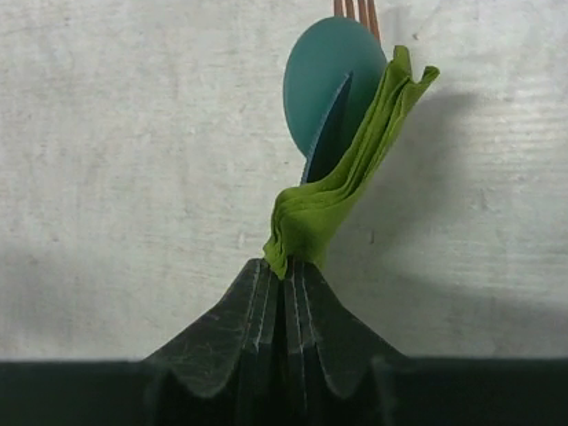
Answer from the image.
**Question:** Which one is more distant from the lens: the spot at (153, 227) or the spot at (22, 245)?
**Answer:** the spot at (22, 245)

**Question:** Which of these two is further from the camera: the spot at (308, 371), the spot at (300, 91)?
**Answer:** the spot at (300, 91)

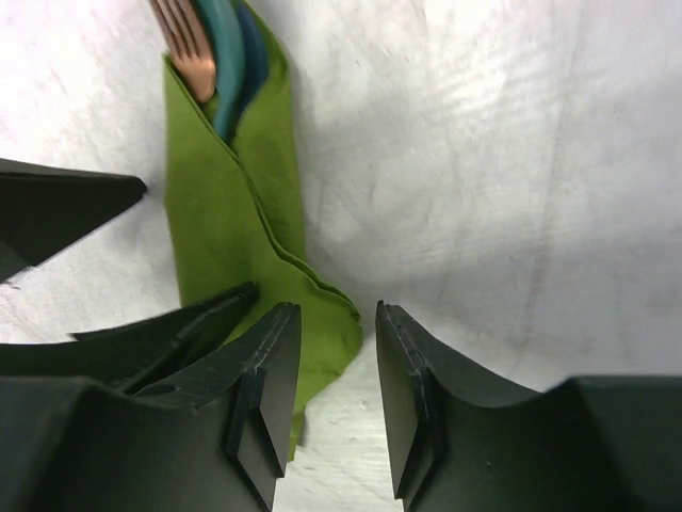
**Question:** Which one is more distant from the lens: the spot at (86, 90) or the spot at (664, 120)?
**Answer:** the spot at (86, 90)

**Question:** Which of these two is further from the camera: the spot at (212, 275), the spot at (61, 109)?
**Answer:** the spot at (61, 109)

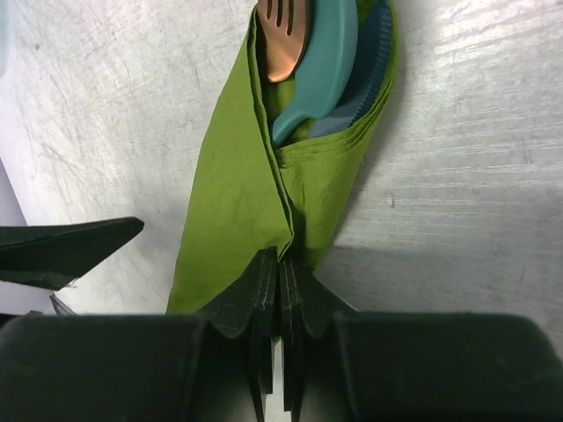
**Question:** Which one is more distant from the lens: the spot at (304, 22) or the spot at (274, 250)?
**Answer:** the spot at (274, 250)

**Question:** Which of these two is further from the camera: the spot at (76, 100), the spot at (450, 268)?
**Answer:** the spot at (76, 100)

